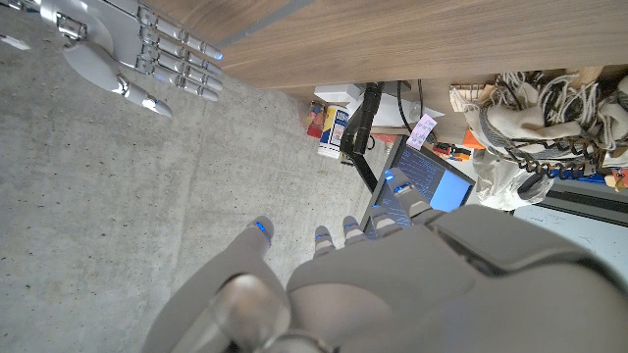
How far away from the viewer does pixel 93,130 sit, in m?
0.661 m
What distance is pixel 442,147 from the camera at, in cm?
136.4 cm
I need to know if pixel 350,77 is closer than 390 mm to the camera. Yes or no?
no
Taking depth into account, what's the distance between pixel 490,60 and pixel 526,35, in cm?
6.2 cm
